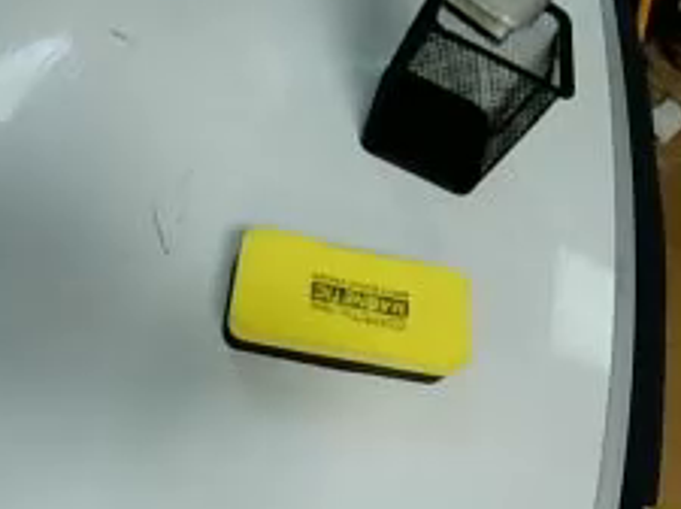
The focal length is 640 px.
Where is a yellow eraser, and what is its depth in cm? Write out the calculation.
Location: (319, 304)
Edges: (235, 284), (470, 331)
Size in the image = sqrt((470 - 235)^2 + (331 - 284)^2) = 240 px
Physical size ≈ 10.8 cm
Depth = focal length * physical size / size in the image = 640 * 10.8 / 240 = 28.8 cm
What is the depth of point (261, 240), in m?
0.284
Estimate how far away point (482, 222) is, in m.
0.346
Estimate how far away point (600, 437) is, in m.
0.299
